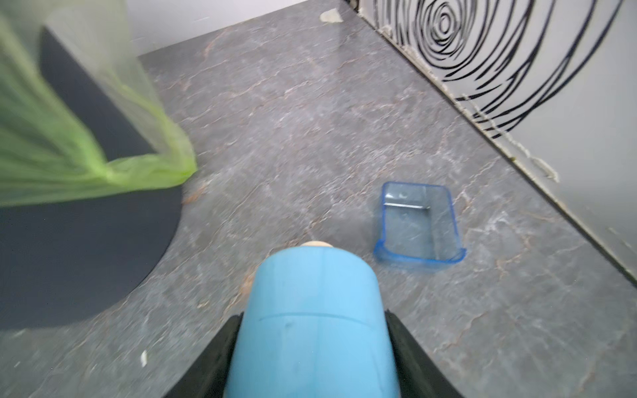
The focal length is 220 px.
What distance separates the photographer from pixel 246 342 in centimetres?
6.9

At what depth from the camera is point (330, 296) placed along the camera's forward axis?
0.240 feet

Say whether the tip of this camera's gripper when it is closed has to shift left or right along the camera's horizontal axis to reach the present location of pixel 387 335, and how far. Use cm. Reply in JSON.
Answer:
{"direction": "right", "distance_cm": 2.6}

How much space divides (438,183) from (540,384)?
0.140 metres

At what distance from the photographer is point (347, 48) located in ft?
0.999

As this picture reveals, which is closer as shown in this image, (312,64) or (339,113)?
(339,113)

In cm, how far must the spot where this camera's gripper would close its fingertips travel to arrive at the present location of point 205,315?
11.5

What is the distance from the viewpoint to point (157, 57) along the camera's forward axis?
330mm

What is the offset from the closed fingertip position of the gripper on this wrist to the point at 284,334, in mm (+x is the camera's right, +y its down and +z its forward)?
(-9, -13, -30)

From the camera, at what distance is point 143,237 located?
0.167 m

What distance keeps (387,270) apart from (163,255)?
189 millimetres

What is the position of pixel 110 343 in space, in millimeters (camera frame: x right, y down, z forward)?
(-150, 101, 166)

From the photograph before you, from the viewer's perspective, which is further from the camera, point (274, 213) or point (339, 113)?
point (339, 113)

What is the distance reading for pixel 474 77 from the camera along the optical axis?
269 mm

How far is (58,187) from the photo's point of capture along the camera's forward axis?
0.320 ft

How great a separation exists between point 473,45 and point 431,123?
0.364ft

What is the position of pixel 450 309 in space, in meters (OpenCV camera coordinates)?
(0.099, 0.074, 0.159)

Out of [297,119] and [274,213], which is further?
[297,119]

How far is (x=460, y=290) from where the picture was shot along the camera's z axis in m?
0.164

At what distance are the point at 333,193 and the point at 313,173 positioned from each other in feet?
0.095

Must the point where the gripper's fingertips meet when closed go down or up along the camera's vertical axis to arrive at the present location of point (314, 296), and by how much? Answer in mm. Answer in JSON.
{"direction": "up", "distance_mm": 21}

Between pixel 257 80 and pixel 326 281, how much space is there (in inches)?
11.04

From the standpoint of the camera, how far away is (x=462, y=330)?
0.153m

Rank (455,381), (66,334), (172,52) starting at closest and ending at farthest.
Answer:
(455,381) < (66,334) < (172,52)

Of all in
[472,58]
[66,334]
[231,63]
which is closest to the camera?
[66,334]

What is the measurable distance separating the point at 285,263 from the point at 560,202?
0.312 meters

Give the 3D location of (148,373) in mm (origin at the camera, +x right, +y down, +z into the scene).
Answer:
(-114, 115, 155)
